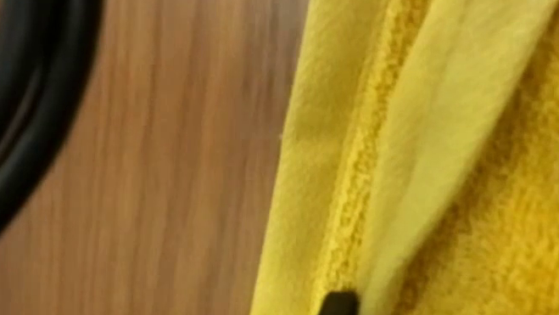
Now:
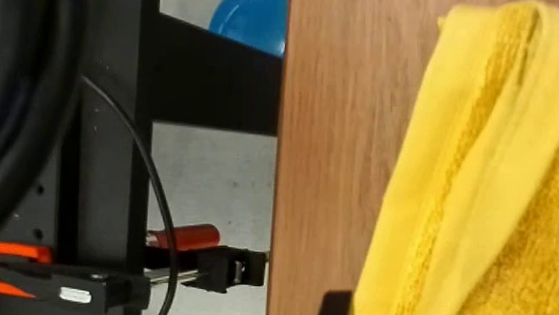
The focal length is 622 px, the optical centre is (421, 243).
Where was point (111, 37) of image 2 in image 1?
out of view
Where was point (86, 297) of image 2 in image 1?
out of view
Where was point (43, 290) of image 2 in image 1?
out of view
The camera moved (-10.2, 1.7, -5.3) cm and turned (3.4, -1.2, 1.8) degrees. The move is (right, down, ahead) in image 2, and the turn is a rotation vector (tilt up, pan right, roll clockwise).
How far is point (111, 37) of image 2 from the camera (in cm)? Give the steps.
Same point in image 1: out of view, so can't triangulate
Estimated depth ≈ 32.5 cm
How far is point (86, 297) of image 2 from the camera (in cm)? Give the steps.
Same point in image 1: out of view, so can't triangulate
Estimated depth ≈ 29.8 cm
